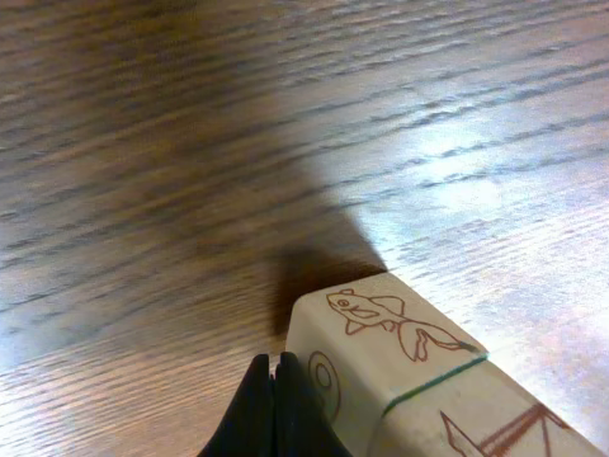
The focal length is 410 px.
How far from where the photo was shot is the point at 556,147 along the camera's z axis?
11.0 cm

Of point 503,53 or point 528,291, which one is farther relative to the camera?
point 528,291

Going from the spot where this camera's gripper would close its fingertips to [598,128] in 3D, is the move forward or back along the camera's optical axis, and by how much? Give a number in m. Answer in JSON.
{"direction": "forward", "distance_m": 0.018}

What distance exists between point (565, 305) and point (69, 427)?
0.527 ft

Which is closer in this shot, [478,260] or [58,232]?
[58,232]

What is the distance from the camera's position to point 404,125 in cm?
8.9

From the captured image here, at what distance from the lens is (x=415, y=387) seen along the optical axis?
7.6 centimetres

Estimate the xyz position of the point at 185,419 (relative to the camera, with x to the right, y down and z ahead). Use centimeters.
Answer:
(-3.2, 5.1, 10.7)

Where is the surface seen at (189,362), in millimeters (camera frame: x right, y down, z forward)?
(-28, 32, 98)

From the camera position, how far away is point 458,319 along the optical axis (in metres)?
0.13

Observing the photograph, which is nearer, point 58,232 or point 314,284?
point 58,232

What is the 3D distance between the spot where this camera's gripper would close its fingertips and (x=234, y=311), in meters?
0.02

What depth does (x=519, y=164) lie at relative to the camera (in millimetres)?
108

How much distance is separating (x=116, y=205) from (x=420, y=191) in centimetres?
6.7

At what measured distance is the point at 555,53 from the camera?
9.5 cm

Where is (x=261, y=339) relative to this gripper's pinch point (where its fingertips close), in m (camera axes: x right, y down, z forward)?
(-0.004, -0.006, 0.009)

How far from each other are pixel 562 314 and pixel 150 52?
0.16m

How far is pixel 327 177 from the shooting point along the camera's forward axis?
8.8 centimetres

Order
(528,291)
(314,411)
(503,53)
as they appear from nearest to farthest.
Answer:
(314,411) → (503,53) → (528,291)

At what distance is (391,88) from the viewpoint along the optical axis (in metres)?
0.08

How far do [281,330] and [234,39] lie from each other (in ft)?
0.22

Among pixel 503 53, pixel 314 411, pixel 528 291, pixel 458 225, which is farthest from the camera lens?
pixel 528 291

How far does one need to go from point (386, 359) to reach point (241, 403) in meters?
0.03

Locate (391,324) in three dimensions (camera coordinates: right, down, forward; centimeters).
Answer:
(1.9, 2.1, 9.0)

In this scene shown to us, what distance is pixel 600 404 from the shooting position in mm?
215

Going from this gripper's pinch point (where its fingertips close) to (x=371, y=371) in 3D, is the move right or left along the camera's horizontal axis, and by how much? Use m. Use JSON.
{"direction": "right", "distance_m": 0.019}
